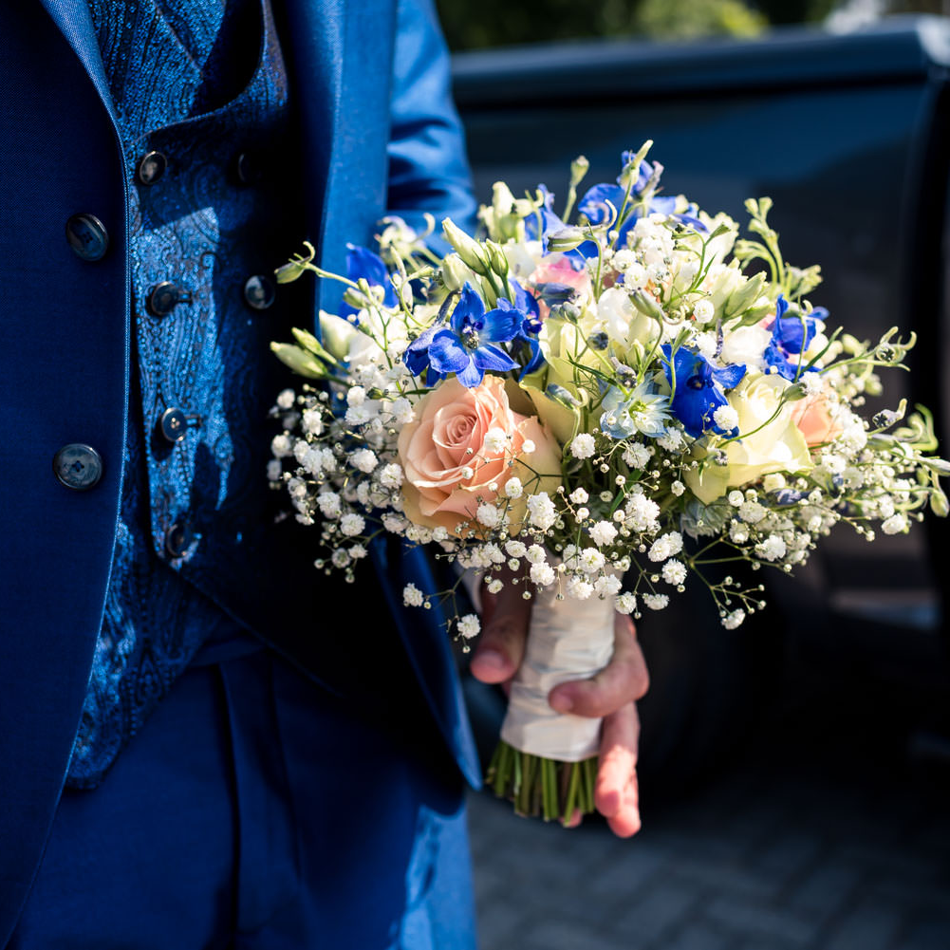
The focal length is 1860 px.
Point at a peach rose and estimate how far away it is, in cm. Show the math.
Pixel: (471, 453)
Opposite edges: (403, 480), (540, 424)
Span in pixels = √((540 - 403)² + (480 - 424)²) = 148 px
Physical span ≈ 6.1 cm
Distance = focal length · physical span / span in pixels = 1860 · 6.1 / 148 = 76.7 cm
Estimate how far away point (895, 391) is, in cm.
140.9
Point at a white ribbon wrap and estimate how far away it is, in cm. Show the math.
Pixel: (554, 665)
Opposite edges: (540, 756), (577, 600)
Span in pixels = √((577 - 540)² + (756 - 600)²) = 160 px
Physical span ≈ 7.3 cm
Distance = focal length · physical span / span in pixels = 1860 · 7.3 / 160 = 84.9 cm
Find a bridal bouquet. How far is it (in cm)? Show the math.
Pixel: (588, 427)
Opposite edges: (275, 438), (930, 421)
Span in pixels = √((930 - 275)² + (438 - 421)²) = 655 px
Physical span ≈ 27.9 cm
Distance = focal length · physical span / span in pixels = 1860 · 27.9 / 655 = 79.2 cm
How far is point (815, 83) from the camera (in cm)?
143.3
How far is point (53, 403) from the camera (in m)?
0.77
